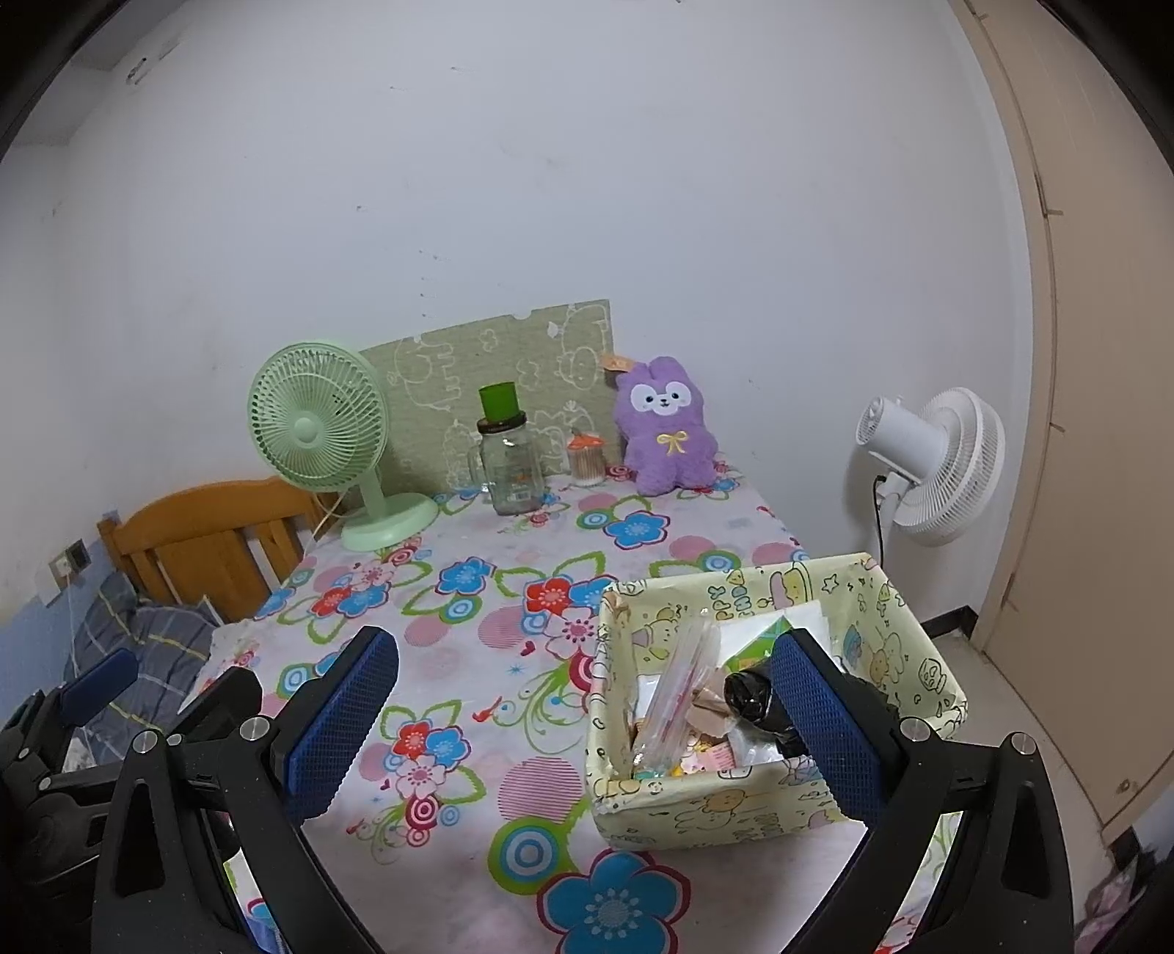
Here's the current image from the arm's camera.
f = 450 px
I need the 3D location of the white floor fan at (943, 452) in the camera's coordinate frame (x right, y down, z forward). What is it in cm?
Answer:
(59.5, -8.4, 56.9)
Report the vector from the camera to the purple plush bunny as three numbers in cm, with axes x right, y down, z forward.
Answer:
(10.9, -14.2, 64.2)
